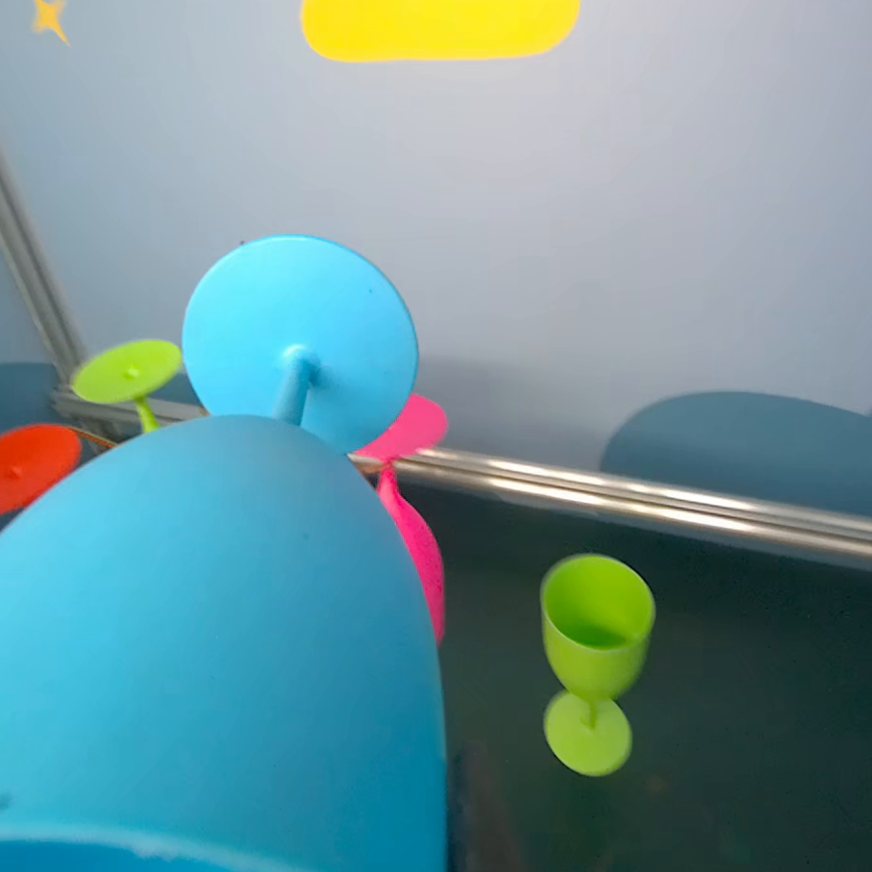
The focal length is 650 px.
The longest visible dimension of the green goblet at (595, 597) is 19cm.
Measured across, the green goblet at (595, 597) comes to 7cm.
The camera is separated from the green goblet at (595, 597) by 54cm.
